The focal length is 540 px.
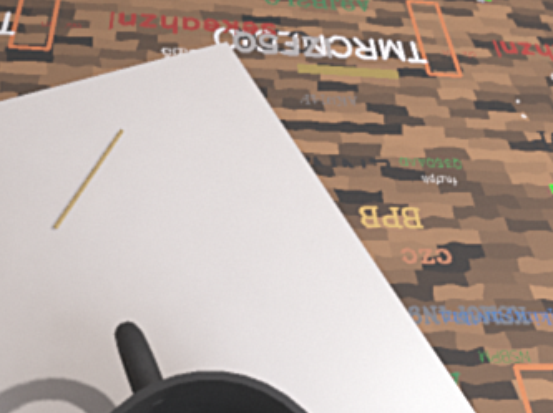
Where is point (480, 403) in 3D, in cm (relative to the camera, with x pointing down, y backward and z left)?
(10.7, -29.8, -11.0)

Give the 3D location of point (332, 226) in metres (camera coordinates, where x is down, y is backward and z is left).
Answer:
(0.013, -0.339, -0.035)

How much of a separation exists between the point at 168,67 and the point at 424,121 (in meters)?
0.190

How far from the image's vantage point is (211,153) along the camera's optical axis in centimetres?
35.1

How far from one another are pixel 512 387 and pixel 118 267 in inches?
9.04

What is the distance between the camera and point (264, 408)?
0.193m

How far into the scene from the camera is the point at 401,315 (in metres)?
0.316

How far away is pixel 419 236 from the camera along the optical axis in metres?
0.348

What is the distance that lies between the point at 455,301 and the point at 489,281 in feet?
0.093

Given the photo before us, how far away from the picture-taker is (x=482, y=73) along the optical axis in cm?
43.9

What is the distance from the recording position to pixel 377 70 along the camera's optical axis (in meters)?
0.420

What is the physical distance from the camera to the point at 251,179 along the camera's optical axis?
34.6 centimetres

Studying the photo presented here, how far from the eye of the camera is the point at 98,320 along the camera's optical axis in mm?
281

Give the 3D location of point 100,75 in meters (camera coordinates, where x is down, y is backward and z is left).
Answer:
(-0.092, -0.368, 0.123)

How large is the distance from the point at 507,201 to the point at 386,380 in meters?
0.160

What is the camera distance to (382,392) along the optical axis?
0.954 feet
